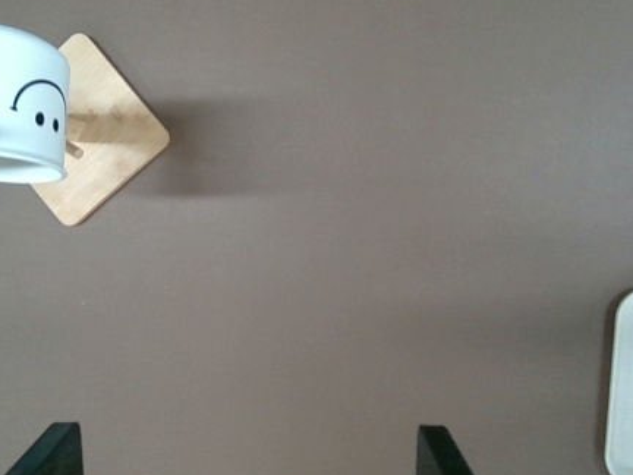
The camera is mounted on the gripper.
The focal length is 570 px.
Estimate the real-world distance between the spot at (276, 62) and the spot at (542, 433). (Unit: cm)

50.5 cm

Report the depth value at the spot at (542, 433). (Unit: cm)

63.8 cm

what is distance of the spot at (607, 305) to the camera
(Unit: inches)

24.7 in

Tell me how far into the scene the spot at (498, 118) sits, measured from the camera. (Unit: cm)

61.9 cm

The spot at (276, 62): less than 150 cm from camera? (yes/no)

yes

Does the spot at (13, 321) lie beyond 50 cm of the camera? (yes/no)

yes

